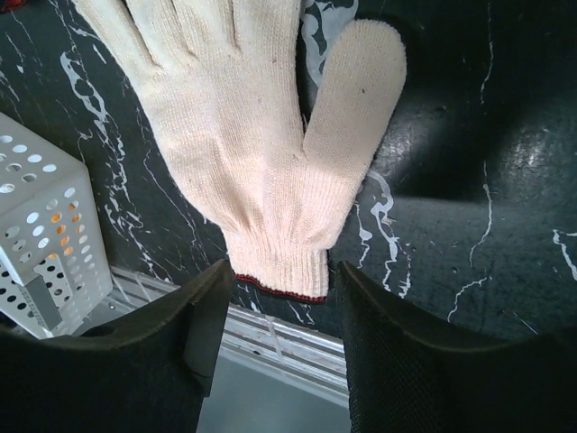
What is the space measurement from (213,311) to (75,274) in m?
0.28

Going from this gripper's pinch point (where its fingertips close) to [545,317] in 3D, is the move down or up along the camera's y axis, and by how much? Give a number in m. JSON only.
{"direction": "down", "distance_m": 0.025}

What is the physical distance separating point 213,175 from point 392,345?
14.1 cm

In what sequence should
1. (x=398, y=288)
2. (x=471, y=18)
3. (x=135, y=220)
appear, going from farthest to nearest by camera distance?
1. (x=135, y=220)
2. (x=398, y=288)
3. (x=471, y=18)

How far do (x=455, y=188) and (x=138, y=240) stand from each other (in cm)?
26.3

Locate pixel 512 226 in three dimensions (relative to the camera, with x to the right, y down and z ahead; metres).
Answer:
(0.091, 0.003, 0.143)

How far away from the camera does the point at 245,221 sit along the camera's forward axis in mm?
206

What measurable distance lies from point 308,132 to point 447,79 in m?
0.06

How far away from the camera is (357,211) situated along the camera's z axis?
0.18 m

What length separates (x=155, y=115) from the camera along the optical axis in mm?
189

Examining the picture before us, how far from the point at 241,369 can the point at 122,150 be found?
24.7 centimetres

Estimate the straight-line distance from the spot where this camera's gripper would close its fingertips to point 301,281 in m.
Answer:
0.07

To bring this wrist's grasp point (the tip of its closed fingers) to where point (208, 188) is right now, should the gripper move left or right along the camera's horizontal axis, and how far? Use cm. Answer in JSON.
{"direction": "left", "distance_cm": 4.1}

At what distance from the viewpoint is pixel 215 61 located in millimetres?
155

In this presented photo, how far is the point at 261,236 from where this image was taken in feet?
0.69

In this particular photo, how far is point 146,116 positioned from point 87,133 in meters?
0.07

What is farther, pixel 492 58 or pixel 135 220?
pixel 135 220

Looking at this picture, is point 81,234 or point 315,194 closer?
point 315,194

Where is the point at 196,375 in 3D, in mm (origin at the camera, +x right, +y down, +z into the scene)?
(-24, 41, 92)

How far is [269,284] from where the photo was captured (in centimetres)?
22.9

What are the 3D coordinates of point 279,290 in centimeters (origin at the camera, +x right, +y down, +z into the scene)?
(-0.7, 4.5, 22.8)

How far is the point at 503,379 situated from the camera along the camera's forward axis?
0.04m

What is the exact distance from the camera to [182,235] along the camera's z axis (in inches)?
10.66

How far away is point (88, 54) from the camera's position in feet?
0.66

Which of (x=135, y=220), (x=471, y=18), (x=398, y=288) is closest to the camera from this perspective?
(x=471, y=18)

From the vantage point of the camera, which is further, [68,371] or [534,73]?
[534,73]

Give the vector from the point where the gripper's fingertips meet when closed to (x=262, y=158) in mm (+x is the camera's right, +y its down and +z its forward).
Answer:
(-11, -51, 30)
